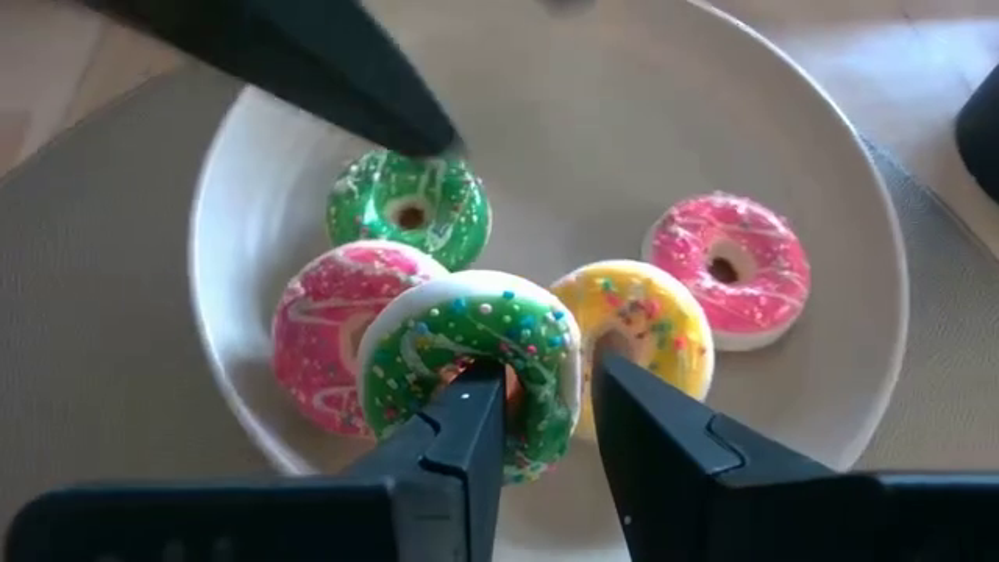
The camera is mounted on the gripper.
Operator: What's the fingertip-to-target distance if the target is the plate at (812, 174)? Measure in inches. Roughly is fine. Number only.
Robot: 5
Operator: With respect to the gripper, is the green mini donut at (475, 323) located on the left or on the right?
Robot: left
